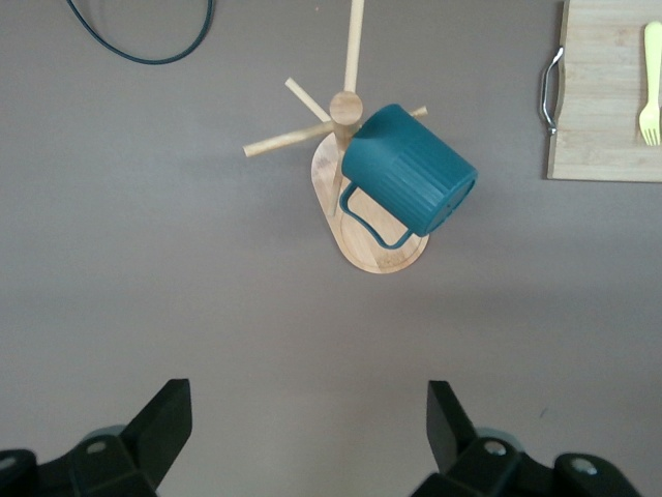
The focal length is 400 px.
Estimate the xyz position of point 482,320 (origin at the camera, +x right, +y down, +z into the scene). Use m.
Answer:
(0.224, 0.102, 0.603)

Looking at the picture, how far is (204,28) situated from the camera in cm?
55.5

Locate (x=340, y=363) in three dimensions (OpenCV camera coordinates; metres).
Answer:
(0.010, 0.171, 0.617)

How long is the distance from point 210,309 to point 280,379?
0.154m

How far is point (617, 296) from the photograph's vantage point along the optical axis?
594 millimetres

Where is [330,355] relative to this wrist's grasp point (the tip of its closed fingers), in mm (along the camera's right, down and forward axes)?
(5, 95, 451)

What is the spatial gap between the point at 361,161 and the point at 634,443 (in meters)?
0.651

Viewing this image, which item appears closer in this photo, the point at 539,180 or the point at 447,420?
the point at 447,420

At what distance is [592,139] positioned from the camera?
550 millimetres

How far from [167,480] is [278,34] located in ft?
2.335

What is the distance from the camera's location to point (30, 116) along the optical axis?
22.70 inches

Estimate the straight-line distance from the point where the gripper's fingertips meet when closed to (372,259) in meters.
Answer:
0.428

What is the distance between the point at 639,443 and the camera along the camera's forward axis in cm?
62.3

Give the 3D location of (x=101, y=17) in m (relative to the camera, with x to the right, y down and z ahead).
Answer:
(-0.325, -0.330, 0.557)

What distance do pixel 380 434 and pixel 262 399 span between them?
19.4 cm

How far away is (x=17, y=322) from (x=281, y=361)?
0.416m

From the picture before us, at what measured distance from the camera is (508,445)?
0.354 ft

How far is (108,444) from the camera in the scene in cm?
10.7

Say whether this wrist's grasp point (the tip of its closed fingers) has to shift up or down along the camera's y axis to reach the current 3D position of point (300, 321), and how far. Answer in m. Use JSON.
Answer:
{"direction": "down", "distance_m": 0.042}

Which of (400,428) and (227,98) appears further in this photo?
(400,428)

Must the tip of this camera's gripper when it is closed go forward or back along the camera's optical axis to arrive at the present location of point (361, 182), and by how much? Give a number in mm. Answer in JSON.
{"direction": "forward", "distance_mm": 181}

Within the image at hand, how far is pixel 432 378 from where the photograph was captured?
0.617 metres

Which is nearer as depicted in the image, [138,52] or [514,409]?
[138,52]

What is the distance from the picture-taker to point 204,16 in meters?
0.555

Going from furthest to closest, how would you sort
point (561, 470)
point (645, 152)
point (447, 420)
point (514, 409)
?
point (514, 409), point (645, 152), point (447, 420), point (561, 470)

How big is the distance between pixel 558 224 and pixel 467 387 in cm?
28.1

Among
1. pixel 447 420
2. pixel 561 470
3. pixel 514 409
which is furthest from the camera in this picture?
pixel 514 409
